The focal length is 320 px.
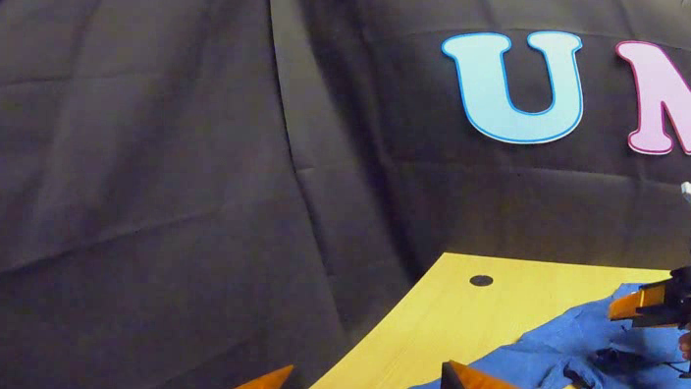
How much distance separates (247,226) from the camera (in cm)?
75.4

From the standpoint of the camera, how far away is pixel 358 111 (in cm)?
87.5

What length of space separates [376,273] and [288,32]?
0.89 metres

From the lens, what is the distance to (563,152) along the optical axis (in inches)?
23.06

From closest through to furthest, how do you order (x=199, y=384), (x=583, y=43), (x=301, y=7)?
1. (x=583, y=43)
2. (x=199, y=384)
3. (x=301, y=7)

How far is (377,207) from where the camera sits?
36.68 inches

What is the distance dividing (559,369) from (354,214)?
71.2 cm

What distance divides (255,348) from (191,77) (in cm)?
79.8

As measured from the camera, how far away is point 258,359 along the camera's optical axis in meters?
0.71

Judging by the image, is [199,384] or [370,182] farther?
[370,182]

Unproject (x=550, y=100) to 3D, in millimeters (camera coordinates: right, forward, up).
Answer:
(445, 568, 258)

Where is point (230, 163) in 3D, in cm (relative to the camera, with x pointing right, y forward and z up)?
(-28.2, 73.4, 9.2)

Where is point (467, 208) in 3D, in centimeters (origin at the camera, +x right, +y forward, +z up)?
(31.8, 77.5, -3.6)

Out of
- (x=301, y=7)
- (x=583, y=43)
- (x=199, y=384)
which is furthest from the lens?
(x=301, y=7)

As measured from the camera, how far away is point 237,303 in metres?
0.70

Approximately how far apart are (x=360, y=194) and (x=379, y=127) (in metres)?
0.23

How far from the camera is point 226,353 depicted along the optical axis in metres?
0.65

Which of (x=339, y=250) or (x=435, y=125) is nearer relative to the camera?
(x=435, y=125)

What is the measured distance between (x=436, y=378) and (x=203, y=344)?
550 millimetres

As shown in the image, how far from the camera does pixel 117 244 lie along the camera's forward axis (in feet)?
1.73

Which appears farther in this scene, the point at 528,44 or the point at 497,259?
the point at 497,259

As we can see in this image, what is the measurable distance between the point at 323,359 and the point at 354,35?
3.652 ft

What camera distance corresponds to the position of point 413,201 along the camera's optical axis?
868mm
